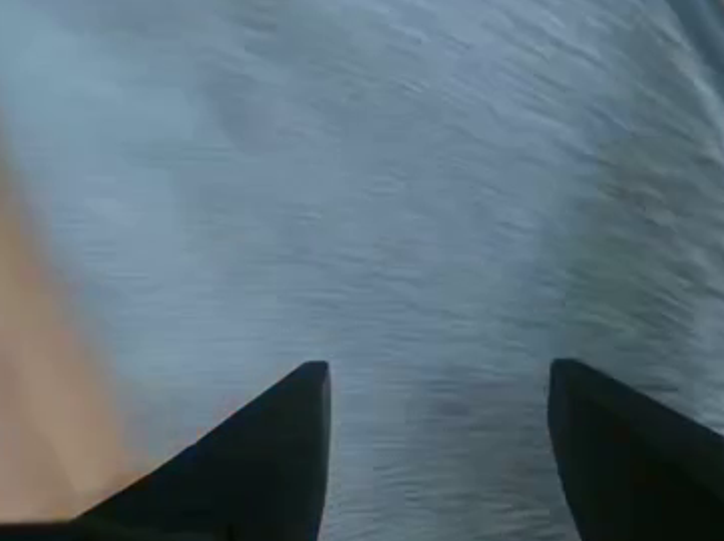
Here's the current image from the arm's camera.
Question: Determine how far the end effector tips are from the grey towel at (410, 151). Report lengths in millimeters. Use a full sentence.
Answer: The distance separating the grey towel at (410, 151) from the fingertips is 53 mm.

